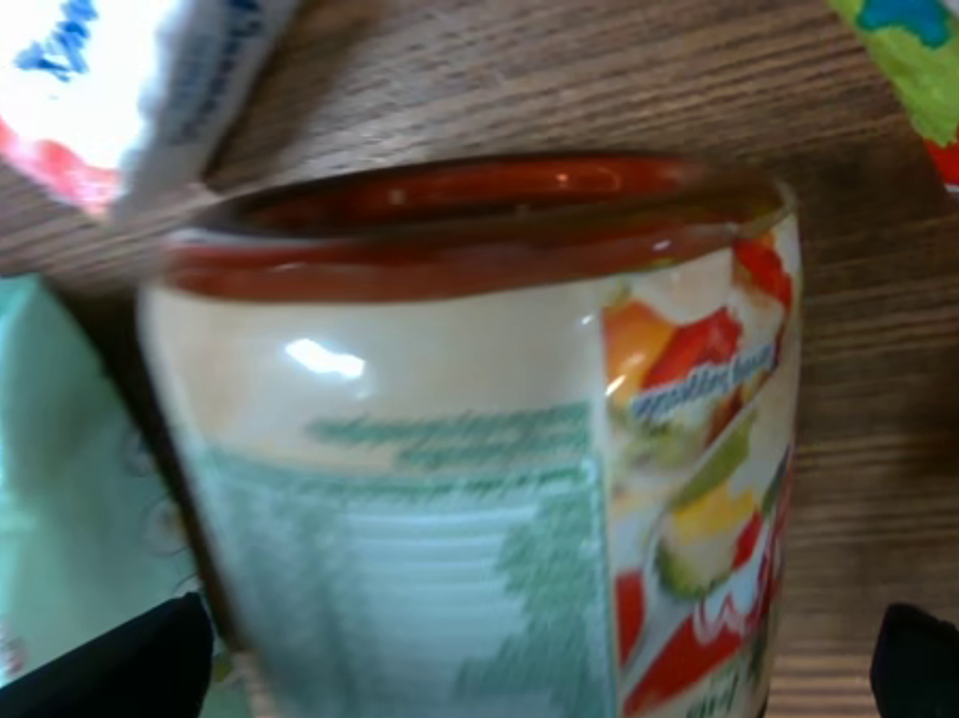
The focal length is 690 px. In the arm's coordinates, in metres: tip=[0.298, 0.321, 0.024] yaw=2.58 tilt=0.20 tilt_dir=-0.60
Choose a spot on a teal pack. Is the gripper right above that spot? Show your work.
Teal pack: pixel (24, 529)
Going straight down, the gripper lands at: (581, 491)
Gap right in the image ≈ -0.089 m
Gap up in the image ≈ 0.001 m
Image right, in the arm's axes = (cos(yaw), sin(yaw)) = (cos(2.58), sin(2.58)) = (-0.846, 0.533)
Image up, in the arm's axes = (-sin(yaw), cos(yaw)) = (-0.533, -0.846)
Move = gap right · image right + gap up · image up = -0.089 · (-0.846, 0.533) + 0.001 · (-0.533, -0.846) = (0.075, -0.048) m
New position = tip + move = (0.298, 0.321) + (0.075, -0.048) = (0.373, 0.273) m
Distance to move = √(0.075² + (-0.048)²) = 0.089 m
Lined up (within 0.02 m)? 0.089 ≥ 0.02, so no
